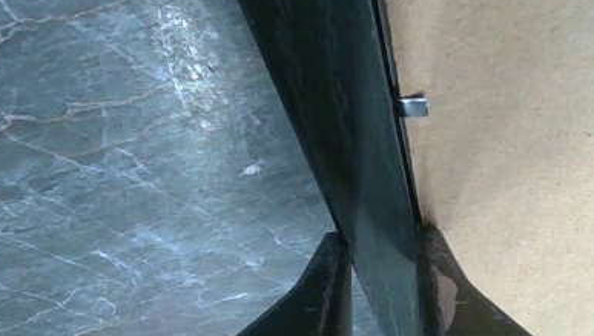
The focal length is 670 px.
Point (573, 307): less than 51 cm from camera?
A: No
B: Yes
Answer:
B: Yes
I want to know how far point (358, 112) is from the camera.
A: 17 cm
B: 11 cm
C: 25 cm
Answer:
B: 11 cm
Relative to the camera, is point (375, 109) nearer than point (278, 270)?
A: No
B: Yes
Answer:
B: Yes
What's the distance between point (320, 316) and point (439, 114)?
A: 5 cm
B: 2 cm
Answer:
A: 5 cm
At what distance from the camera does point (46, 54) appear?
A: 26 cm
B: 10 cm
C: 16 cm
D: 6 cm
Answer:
B: 10 cm
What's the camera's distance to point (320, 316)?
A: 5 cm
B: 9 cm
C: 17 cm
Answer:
B: 9 cm
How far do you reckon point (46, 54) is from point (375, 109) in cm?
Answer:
5 cm.
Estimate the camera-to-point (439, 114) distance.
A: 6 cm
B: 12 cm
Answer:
B: 12 cm
